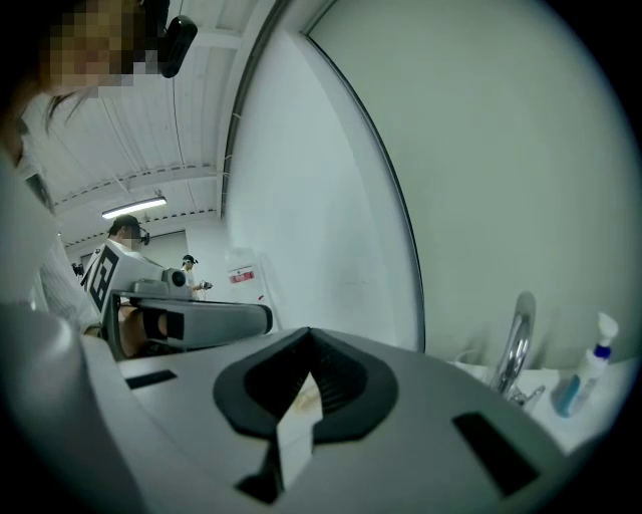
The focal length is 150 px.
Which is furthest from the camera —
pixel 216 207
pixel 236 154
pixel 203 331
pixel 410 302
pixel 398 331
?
pixel 216 207

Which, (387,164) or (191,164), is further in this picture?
(191,164)

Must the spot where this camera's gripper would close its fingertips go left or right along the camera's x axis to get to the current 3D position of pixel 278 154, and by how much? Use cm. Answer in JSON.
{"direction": "left", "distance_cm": 19.2}

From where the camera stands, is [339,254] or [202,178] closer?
[339,254]

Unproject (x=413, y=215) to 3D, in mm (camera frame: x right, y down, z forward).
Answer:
(283, -115, 398)

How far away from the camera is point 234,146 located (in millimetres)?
1528

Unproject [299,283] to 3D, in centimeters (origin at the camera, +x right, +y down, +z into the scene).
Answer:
(-9.0, 14.3, 73.1)

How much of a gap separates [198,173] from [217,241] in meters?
2.127

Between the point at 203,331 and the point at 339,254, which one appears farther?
the point at 339,254

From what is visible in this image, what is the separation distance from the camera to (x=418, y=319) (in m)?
0.425

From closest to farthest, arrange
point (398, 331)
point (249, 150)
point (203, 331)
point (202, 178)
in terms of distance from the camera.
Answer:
point (203, 331) → point (398, 331) → point (249, 150) → point (202, 178)

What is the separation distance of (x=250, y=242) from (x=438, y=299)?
60.54 inches

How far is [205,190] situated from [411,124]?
3491 millimetres

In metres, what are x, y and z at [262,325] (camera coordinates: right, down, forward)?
(-0.040, 0.051, 0.099)

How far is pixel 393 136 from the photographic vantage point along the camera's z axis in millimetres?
380

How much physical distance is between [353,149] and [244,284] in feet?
3.584

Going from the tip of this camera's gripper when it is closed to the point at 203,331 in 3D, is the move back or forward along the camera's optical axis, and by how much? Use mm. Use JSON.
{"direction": "back", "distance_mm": 28}

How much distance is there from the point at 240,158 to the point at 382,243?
1.733m

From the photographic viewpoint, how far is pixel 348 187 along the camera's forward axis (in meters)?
0.384

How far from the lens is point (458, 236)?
305mm

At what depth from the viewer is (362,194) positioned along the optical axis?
354 millimetres

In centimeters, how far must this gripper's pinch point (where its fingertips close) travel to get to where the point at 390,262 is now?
31.9

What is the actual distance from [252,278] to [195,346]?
3.647ft

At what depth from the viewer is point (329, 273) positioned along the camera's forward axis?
521mm

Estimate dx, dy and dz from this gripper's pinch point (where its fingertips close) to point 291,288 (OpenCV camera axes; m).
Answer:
(-0.139, 0.136, 0.710)

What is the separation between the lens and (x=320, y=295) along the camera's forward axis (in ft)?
1.950

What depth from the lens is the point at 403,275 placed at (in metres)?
0.392
